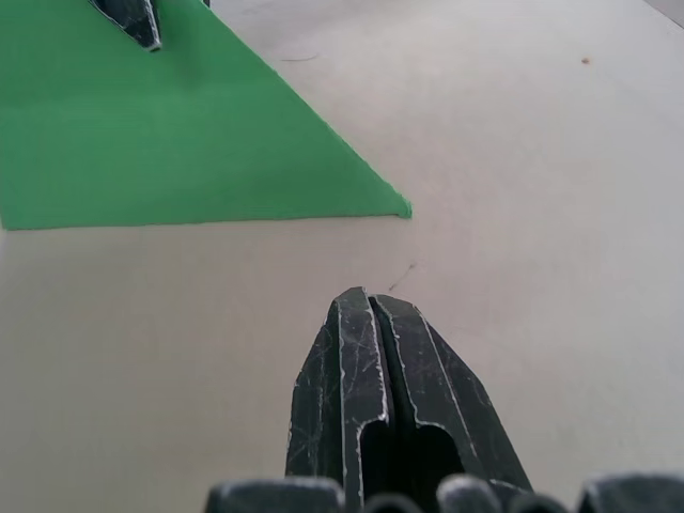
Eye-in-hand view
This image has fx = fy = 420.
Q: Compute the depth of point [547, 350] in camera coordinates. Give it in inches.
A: Its depth is about 5.1 inches.
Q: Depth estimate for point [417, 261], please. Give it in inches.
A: About 5.6 inches.
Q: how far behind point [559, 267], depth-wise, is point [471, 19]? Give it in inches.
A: Point [471, 19] is farther by 2.5 inches.
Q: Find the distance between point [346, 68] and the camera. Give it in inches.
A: 7.4 inches, roughly.
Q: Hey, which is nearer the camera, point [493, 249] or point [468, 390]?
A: Point [468, 390] is closer.
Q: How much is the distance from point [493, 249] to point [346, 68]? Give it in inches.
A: 4.1 inches or so.
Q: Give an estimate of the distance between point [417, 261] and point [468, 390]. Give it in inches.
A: Estimated: 3.2 inches.
